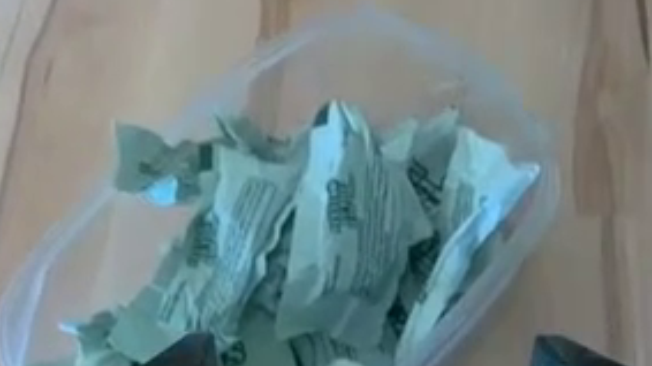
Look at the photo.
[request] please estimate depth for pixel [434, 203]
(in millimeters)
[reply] 205 millimeters
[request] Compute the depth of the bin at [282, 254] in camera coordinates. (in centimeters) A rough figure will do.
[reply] 18 centimeters
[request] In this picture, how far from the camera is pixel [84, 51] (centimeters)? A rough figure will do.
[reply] 30 centimeters
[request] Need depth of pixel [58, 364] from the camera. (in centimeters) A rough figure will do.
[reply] 19 centimeters
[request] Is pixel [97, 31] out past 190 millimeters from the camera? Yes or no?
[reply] Yes
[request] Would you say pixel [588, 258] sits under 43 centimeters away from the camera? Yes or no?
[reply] Yes
